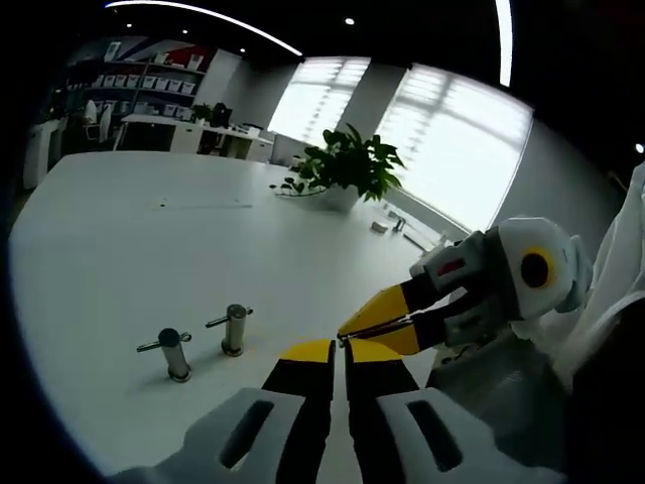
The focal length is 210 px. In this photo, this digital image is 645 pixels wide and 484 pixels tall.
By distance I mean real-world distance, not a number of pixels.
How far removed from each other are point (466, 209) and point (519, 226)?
7.819 ft

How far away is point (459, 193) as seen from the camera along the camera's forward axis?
6.795ft

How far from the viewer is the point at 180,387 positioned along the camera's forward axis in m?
0.129

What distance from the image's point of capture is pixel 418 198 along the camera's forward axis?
7.675ft

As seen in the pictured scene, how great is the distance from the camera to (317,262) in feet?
1.498

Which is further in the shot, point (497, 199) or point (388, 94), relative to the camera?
point (388, 94)

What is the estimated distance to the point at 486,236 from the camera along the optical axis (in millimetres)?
138

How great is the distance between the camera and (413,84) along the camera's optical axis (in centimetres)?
209.7

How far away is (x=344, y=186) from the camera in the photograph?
78.7 cm

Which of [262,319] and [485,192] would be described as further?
[485,192]

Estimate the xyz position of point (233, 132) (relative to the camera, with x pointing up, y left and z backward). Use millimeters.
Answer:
(1714, 1558, -2610)

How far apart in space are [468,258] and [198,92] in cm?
546.8

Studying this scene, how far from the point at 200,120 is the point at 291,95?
1.917 metres

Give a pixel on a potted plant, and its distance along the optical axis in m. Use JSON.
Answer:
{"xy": [347, 161], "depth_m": 0.804}

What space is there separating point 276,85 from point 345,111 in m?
2.242

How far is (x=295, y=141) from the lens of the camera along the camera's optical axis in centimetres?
163.1

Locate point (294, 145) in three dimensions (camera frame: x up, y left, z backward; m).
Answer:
(0.848, 0.354, -1.632)

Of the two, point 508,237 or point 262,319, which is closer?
point 508,237
